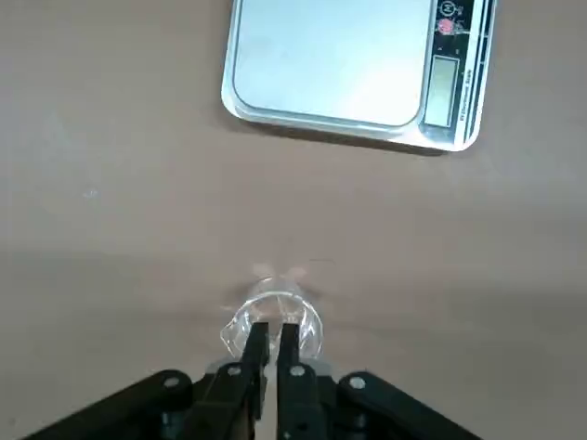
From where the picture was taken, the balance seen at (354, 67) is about 26.3 cm away.
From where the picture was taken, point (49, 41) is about 28.5 cm away.
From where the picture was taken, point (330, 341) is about 30.0 cm away.
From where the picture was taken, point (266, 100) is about 25.9 cm away.
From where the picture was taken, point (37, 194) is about 28.6 cm away.
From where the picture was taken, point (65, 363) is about 28.8 cm away.
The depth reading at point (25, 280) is 28.6 cm.
